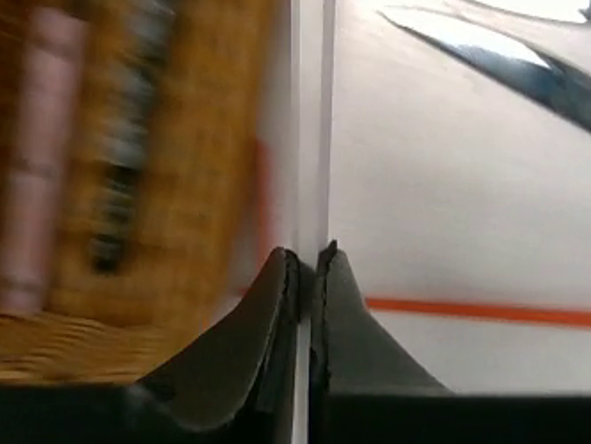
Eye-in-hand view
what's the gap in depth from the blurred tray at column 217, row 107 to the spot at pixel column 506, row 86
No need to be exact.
4 centimetres

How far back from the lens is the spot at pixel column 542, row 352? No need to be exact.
26 centimetres

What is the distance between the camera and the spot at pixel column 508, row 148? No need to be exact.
25 centimetres

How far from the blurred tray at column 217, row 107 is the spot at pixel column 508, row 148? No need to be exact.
11 centimetres

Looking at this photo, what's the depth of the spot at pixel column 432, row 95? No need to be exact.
25 centimetres

